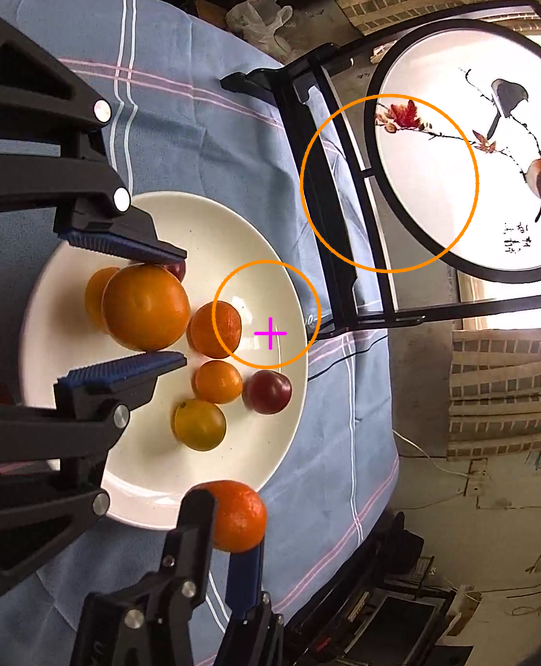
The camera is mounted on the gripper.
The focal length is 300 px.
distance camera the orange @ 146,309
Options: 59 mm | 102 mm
102 mm
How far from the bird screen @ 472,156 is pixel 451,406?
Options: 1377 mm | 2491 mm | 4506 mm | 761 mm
761 mm
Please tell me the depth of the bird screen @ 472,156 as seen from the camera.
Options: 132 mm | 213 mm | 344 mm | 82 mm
213 mm
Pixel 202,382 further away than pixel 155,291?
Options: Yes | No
Yes
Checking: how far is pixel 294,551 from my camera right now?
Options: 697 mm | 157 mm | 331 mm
331 mm
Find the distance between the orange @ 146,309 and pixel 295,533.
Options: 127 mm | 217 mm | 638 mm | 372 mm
372 mm
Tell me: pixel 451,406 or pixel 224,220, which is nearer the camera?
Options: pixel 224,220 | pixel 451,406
pixel 224,220
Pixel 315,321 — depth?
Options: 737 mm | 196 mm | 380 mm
380 mm
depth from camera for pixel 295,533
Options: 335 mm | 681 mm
335 mm
